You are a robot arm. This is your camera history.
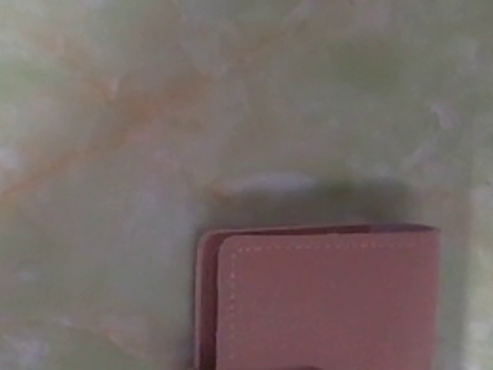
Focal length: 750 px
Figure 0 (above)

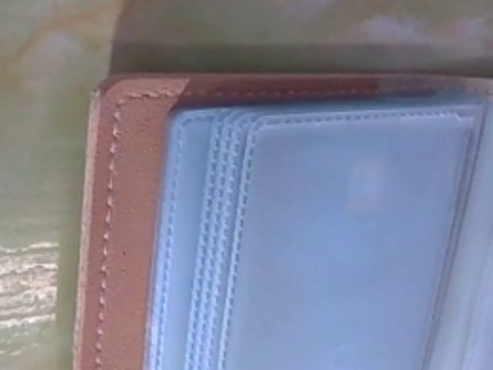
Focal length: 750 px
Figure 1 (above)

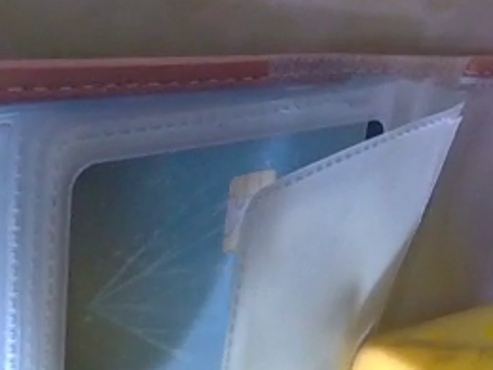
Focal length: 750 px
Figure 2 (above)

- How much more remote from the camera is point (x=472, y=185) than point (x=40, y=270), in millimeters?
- 60mm
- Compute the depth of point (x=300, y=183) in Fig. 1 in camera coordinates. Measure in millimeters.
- 128mm
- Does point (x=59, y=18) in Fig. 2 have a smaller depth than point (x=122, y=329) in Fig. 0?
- Yes
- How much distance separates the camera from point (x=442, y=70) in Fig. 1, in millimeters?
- 158mm
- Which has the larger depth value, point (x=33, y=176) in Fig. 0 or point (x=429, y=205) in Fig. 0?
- Point (x=429, y=205) in Fig. 0
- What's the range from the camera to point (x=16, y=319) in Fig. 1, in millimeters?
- 124mm
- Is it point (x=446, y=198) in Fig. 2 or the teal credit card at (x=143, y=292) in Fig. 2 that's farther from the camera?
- Point (x=446, y=198) in Fig. 2
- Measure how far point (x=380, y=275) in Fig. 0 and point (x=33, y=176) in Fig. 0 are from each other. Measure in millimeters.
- 104mm
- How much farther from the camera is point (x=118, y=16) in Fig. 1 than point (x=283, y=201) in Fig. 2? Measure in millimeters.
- 22mm
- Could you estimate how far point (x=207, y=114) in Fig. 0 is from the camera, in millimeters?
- 217mm
